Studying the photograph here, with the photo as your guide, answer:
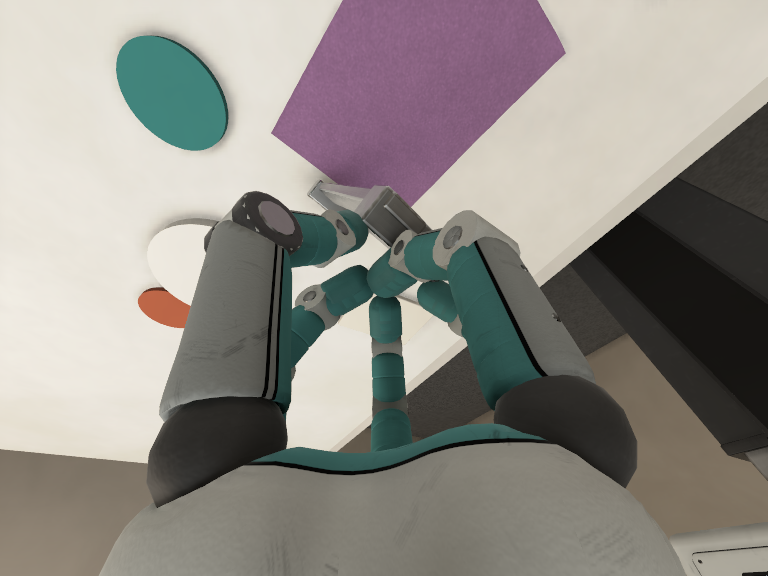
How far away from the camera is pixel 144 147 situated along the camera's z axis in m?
0.278

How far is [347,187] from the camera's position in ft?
0.614

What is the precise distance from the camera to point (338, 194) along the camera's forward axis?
200 mm

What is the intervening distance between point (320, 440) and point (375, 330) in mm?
819

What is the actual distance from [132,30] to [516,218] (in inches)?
15.77

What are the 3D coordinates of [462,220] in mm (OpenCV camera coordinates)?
(22, -19, 78)

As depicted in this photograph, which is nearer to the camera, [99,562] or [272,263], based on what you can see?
[272,263]

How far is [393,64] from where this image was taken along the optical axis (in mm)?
240

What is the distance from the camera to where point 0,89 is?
0.796 ft

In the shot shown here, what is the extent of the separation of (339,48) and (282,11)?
4.7 centimetres

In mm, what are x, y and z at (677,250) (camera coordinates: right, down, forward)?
(633, -81, 604)

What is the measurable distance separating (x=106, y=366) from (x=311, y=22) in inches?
26.23

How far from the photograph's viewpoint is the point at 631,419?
5.248 ft

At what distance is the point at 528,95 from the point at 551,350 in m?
0.304

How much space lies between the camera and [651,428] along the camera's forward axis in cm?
151.3

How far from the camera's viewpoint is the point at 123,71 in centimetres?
23.2

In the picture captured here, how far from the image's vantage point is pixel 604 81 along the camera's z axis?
25.4 centimetres

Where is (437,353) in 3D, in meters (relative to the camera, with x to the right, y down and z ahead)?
(0.103, 0.126, 0.540)

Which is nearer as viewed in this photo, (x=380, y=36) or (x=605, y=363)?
(x=380, y=36)

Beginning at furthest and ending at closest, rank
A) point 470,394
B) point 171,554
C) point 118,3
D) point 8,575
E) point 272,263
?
point 470,394, point 8,575, point 118,3, point 272,263, point 171,554

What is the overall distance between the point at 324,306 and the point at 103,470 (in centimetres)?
183.6

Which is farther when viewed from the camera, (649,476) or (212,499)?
(649,476)

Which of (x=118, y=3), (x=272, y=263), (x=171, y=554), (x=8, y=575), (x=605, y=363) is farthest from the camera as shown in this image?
(x=605, y=363)
